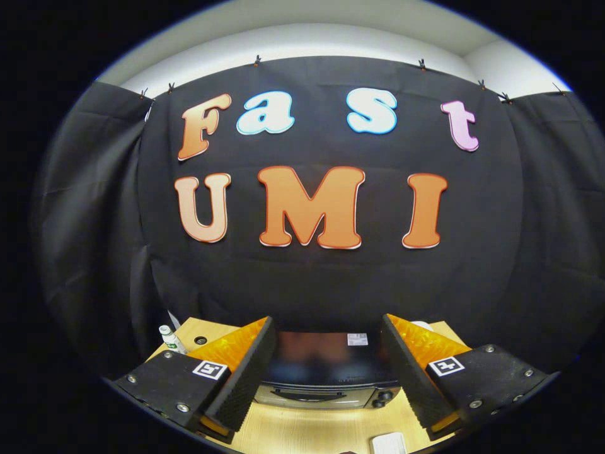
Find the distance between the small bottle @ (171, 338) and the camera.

384 mm.

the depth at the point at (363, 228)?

637 mm.

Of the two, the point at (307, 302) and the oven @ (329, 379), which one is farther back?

The point at (307, 302).

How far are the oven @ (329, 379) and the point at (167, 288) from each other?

919 mm.

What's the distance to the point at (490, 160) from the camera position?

535 mm.

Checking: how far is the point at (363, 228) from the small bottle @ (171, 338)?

690 mm.

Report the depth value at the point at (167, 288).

829 mm.

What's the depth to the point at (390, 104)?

573 mm.

